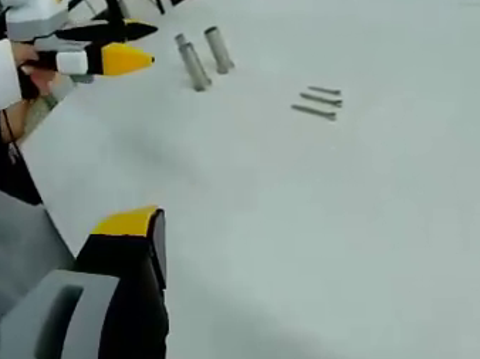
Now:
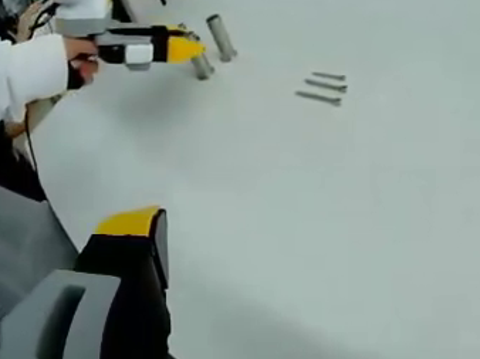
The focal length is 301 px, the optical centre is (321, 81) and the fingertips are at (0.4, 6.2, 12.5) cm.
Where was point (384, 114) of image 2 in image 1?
[379, 127]
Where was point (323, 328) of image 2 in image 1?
[319, 334]
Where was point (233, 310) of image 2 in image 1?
[230, 315]
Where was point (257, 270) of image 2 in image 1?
[253, 276]
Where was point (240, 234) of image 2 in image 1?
[236, 241]
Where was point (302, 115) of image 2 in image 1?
[298, 127]
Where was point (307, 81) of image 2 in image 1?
[303, 95]
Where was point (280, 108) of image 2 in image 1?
[276, 121]
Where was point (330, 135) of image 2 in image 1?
[326, 147]
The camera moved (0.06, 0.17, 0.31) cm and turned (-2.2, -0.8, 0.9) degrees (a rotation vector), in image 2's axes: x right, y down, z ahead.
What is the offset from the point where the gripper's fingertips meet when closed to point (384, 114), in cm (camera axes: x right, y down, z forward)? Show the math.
In image 1: (379, 127)
Lens distortion: small
With the camera's turn undone = (379, 127) rotated by (2.2, 0.8, -0.9) degrees = (384, 114)
Disparity in x = 384 − 384 = 0 px, too small to triangulate
Depth ≈ 27.4 cm
Right of the camera = (x − centre x) × depth / focal length = (384 − 321) × 27.4 / 301 = 5.7 cm
Down from the camera = (y − centre y) × depth / focal length = (114 − 81) × 27.4 / 301 = 3.0 cm
From the fingertips = (right, down, depth) − fingertips = (5.7, 3.0, 27.4) − (0.4, 6.2, 12.5) = (5.3, -3.2, 14.9) cm
Between the fingers? no
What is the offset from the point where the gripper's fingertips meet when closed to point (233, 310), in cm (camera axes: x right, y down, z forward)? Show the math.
In image 1: (230, 315)
Lens distortion: too large to triangulate
Depth ≈ 15.7 cm
Right of the camera ≈ -6.1 cm
Down from the camera ≈ 15.8 cm
From the fingertips = (right, down, depth) − fingertips = (-6.1, 15.8, 15.7) − (0.4, 6.2, 12.5) = (-6.5, 9.6, 3.2) cm
Between the fingers? no
